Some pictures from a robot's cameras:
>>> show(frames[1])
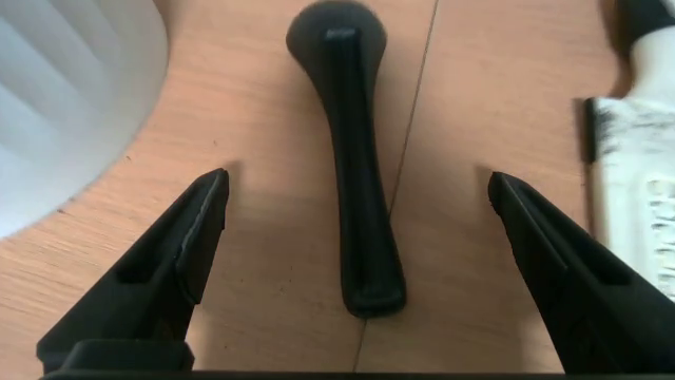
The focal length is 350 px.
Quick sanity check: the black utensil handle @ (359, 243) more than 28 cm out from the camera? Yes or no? no
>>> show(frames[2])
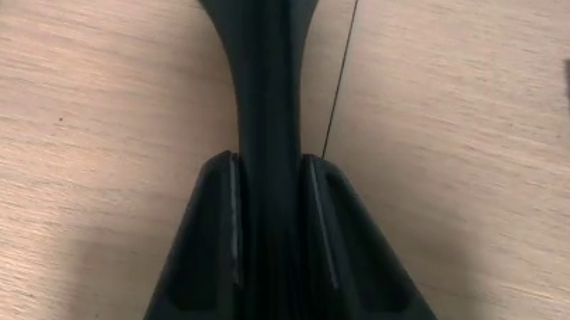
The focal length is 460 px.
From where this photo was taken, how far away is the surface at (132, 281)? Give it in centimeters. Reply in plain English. The camera is 12.5 cm from the surface at (132, 281).
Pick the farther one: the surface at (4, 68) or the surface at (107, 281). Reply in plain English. The surface at (4, 68), it's more distant.
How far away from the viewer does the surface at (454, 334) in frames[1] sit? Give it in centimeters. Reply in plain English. The depth is 12.5 cm.
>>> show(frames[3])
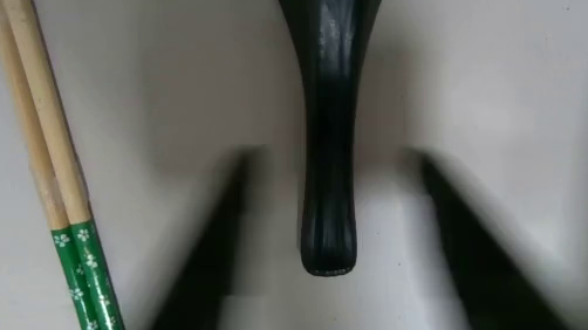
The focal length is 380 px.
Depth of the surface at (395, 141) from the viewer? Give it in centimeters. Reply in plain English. It's about 13.9 cm away.
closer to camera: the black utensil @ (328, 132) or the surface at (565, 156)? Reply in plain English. Pretty sure it's the black utensil @ (328, 132).
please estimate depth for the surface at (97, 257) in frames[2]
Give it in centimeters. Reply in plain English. 12.7 cm or so.
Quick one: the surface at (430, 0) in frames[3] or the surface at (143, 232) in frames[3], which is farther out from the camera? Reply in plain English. The surface at (143, 232) in frames[3] is further away.
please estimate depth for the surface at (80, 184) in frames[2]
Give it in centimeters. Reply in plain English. About 13.8 cm from the camera.
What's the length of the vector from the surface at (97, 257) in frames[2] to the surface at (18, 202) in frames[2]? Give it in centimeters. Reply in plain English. Just about 3.2 cm.
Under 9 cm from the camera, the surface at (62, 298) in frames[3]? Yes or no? no
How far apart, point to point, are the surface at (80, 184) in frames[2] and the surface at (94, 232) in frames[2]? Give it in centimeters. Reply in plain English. The distance is about 1.7 cm.
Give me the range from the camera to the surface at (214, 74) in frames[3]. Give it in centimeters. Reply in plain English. Maybe 12.8 cm.
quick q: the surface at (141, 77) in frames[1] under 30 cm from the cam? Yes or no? yes
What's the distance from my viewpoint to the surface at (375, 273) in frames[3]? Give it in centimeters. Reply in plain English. Roughly 15.5 cm.
